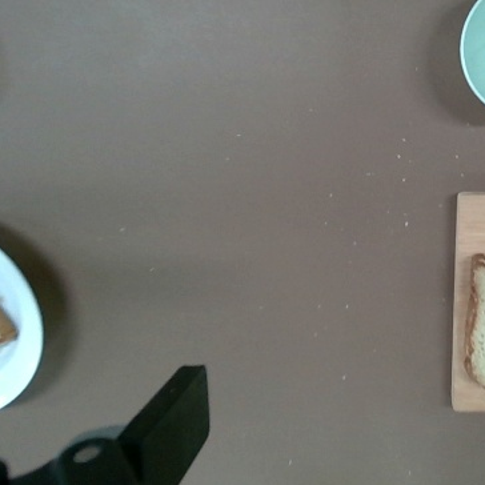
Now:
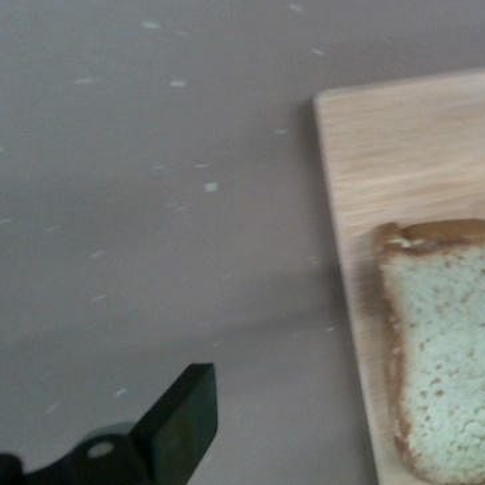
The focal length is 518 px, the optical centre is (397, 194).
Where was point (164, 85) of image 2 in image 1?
[398, 180]
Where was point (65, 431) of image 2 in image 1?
[321, 317]
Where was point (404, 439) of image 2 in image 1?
[469, 356]
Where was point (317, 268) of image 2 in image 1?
[443, 269]
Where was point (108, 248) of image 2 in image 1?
[360, 241]
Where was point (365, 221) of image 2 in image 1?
[470, 251]
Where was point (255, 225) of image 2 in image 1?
[421, 243]
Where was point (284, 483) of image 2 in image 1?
[406, 372]
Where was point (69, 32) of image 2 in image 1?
[369, 155]
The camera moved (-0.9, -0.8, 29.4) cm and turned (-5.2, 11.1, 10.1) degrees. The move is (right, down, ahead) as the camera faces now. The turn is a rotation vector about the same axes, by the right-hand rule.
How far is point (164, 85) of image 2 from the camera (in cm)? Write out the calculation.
Same point in image 1: (398, 180)
Lens distortion: small
With the camera's turn undone = (398, 180) rotated by (5.2, -11.1, -10.1) degrees = (290, 141)
Parallax in x = 290 − 164 = 126 px
Pixels from centre = 290 − 397 = -107 px
Depth = (focal length × move right − pixels from centre × move ahead) ÷ parallax = (518 × (-0.9) − (-107) × 29.4) ÷ 126 = (-466.2 − (-3145.8)) ÷ 126 = 2679.6 ÷ 126 = 21.3 cm
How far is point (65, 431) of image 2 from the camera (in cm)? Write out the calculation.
Same point in image 1: (321, 317)
Lens distortion: small
With the camera's turn undone = (321, 317) rotated by (5.2, -11.1, -10.1) degrees = (237, 293)
Parallax in x = 237 − 65 = 172 px
Pixels from centre = 237 − 397 = -160 px
Depth = (focal length × move right − pixels from centre × move ahead) ÷ parallax = (518 × (-0.9) − (-160) × 29.4) ÷ 172 = (-466.2 − (-4704)) ÷ 172 = 4237.8 ÷ 172 = 24.6 cm
